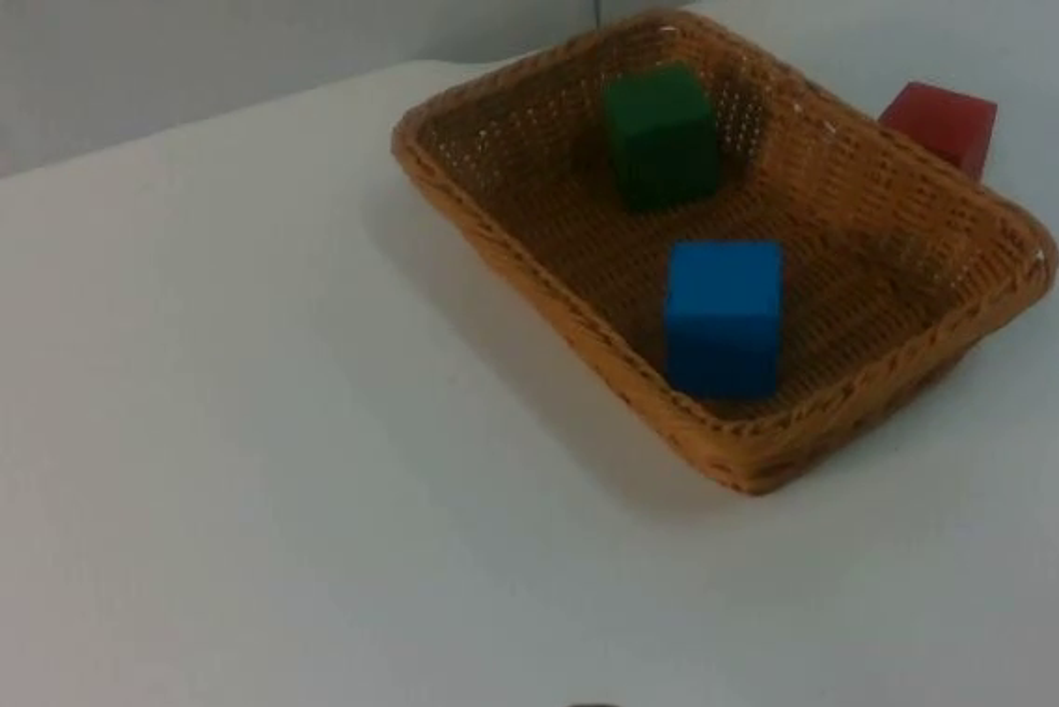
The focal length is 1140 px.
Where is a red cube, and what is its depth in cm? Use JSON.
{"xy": [942, 125], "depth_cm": 57.5}
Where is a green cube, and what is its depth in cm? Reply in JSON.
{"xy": [662, 137], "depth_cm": 57.5}
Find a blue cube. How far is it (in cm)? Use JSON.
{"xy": [726, 314], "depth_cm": 47.9}
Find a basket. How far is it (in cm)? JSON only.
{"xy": [532, 280], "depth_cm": 50.0}
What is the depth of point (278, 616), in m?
0.472
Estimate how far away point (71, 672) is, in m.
0.462
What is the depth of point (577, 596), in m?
0.470
